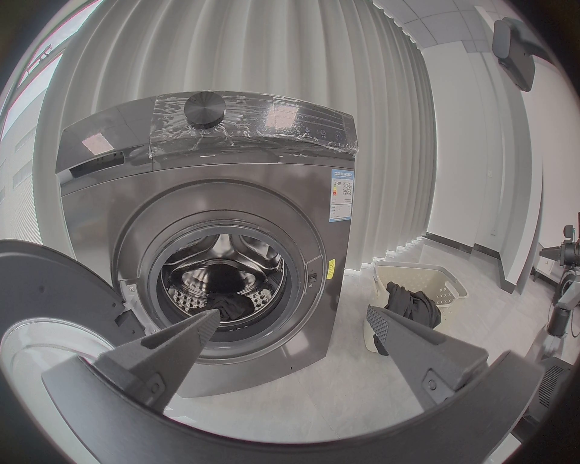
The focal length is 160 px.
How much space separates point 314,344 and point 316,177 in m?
0.517

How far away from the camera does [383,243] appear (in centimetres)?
128.6

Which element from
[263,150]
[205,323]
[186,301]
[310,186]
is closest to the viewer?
[205,323]

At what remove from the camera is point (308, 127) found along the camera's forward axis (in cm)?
24.3

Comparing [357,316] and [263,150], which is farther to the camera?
[357,316]

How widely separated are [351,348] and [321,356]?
0.527 ft

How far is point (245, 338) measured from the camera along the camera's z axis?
1.123 feet

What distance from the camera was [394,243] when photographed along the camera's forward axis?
140.6 centimetres

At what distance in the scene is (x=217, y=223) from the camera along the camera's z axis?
0.793 ft

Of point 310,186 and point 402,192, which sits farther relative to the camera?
point 402,192

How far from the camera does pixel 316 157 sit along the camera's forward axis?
26.8 centimetres

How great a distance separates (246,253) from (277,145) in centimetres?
44.3

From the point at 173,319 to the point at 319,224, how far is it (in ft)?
1.242

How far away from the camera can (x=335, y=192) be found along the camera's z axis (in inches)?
12.21

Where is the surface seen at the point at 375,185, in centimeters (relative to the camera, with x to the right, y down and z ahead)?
(62.6, -33.7, 103.8)

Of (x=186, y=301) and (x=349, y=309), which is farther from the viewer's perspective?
(x=349, y=309)

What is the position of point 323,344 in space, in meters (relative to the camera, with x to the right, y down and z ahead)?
(0.122, 0.411, 0.488)

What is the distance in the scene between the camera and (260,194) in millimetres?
254

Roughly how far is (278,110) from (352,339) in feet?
2.884

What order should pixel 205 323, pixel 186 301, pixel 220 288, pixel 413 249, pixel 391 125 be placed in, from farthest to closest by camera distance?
pixel 413 249, pixel 391 125, pixel 220 288, pixel 186 301, pixel 205 323

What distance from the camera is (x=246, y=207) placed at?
25.5 centimetres

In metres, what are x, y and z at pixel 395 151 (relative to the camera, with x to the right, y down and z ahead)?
(0.852, -0.646, 1.031)

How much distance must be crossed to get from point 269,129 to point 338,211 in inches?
8.26
